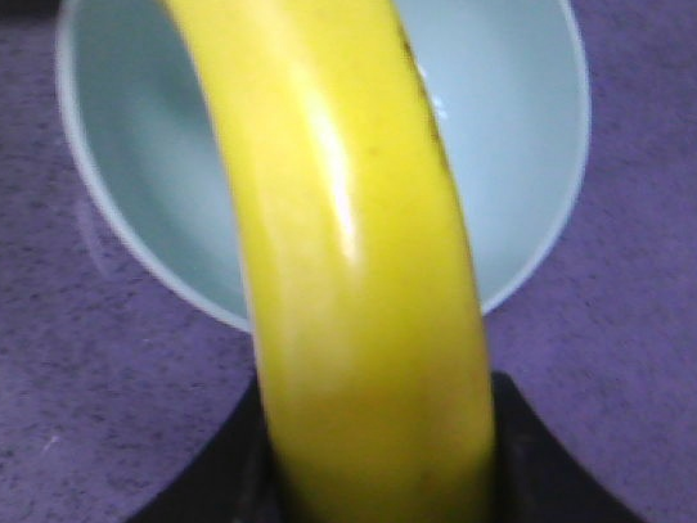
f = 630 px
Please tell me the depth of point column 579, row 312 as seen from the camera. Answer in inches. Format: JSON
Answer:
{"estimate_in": 15}
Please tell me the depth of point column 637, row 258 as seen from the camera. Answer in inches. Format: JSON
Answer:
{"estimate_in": 16}
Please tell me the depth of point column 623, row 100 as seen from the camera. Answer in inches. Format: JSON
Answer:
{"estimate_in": 16}
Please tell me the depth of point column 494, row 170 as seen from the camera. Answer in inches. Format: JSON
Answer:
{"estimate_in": 11}
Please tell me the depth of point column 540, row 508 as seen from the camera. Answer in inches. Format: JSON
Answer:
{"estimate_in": 3}
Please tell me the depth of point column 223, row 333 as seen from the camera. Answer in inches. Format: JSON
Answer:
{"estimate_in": 12}
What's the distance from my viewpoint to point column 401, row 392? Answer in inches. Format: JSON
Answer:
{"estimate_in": 3}
